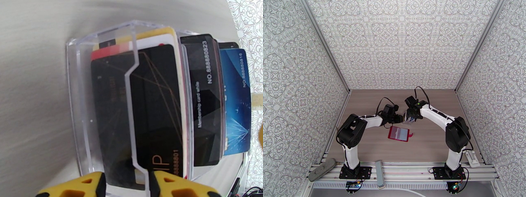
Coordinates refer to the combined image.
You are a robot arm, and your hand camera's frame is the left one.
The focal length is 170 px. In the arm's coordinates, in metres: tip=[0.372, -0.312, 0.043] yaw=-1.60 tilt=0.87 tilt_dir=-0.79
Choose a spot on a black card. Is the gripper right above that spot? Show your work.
Black card: at (158, 107)
Going straight down, the gripper lands at: (113, 178)
Gap right in the picture ≈ 0.007 m
Gap up in the picture ≈ 0.043 m
Picture right, in the arm's axes = (cos(yaw), sin(yaw)) = (cos(-1.60), sin(-1.60)) = (-0.029, -1.000)
Picture up, in the arm's axes = (-sin(yaw), cos(yaw)) = (1.000, -0.029)
Move = gap right · picture right + gap up · picture up = 0.007 · (-0.029, -1.000) + 0.043 · (1.000, -0.029) = (0.043, -0.008) m
Goal = tip + move = (0.372, -0.312) + (0.043, -0.008) = (0.415, -0.320) m
Distance to move = √(0.043² + (-0.008)²) = 0.044 m
Lined up (within 0.02 m)? 0.044 ≥ 0.02, so no
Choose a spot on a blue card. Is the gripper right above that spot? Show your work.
Blue card: at (235, 99)
Going straight down, the gripper lands at: (113, 178)
Gap right in the picture ≈ 0.076 m
Gap up in the picture ≈ 0.050 m
Picture right, in the arm's axes = (cos(yaw), sin(yaw)) = (cos(-1.60), sin(-1.60)) = (-0.029, -1.000)
Picture up, in the arm's axes = (-sin(yaw), cos(yaw)) = (1.000, -0.029)
Move = gap right · picture right + gap up · picture up = 0.076 · (-0.029, -1.000) + 0.050 · (1.000, -0.029) = (0.048, -0.077) m
Goal = tip + move = (0.372, -0.312) + (0.048, -0.077) = (0.420, -0.389) m
Distance to move = √(0.048² + (-0.077)²) = 0.091 m
Lined up (within 0.02 m)? 0.091 ≥ 0.02, so no
